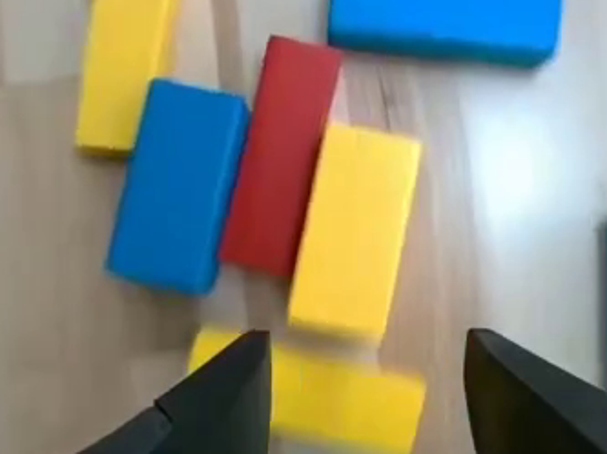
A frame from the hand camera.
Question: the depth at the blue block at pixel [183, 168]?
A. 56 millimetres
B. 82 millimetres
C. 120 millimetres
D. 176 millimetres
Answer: D. 176 millimetres

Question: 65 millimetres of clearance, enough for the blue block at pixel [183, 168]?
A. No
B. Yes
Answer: B. Yes

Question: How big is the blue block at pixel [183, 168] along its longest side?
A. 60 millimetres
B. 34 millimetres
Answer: A. 60 millimetres

